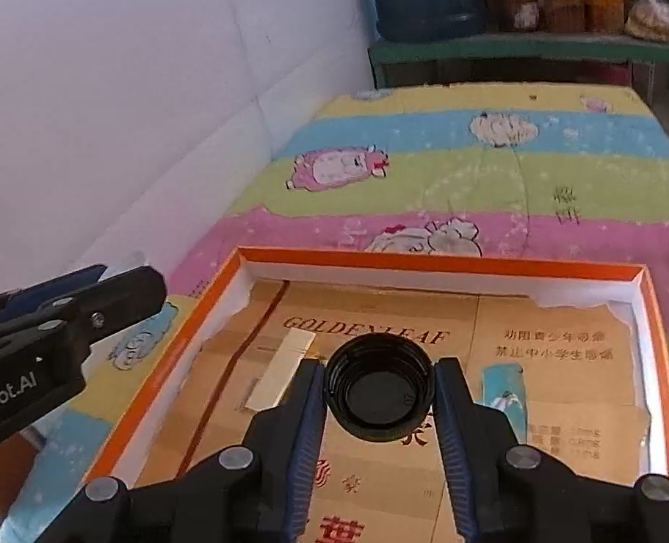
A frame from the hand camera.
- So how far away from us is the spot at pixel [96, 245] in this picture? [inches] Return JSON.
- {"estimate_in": 13.3}
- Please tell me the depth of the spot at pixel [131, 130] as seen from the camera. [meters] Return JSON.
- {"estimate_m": 0.364}
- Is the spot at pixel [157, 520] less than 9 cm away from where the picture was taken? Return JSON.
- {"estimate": true}
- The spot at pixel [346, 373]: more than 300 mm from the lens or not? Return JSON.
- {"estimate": false}
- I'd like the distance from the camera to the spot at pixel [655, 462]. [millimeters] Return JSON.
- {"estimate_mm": 169}
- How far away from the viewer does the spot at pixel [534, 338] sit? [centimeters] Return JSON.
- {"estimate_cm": 25.9}
